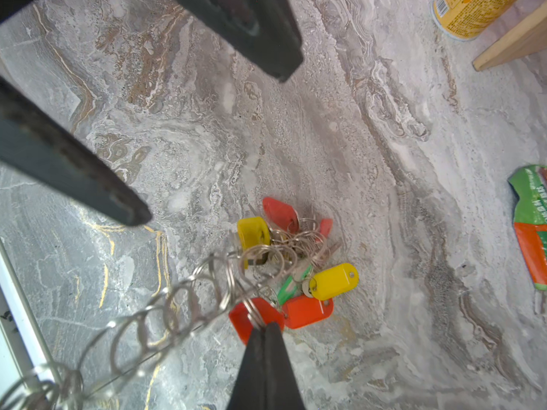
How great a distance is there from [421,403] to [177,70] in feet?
1.21

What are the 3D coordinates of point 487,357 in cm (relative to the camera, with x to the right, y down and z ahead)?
(19.9, 13.3, 24.4)

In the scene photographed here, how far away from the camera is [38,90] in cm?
22.2

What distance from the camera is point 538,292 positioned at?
0.874ft

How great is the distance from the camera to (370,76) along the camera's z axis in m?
0.29

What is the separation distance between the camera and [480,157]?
0.945 feet

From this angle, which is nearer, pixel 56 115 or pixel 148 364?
pixel 148 364

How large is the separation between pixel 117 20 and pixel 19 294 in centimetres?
25.6

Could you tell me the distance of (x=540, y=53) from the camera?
33.7 centimetres

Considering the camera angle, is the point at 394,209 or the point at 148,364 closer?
the point at 148,364

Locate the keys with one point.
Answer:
(299, 274)

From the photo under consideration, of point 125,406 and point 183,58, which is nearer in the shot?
point 125,406

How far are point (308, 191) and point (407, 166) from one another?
0.11 metres

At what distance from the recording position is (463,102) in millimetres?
300

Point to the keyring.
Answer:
(157, 322)

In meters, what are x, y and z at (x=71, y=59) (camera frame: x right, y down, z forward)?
(-0.199, -0.134, 0.232)

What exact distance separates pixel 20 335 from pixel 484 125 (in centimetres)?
49.0

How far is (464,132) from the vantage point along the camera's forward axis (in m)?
0.29

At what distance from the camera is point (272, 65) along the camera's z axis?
0.225ft
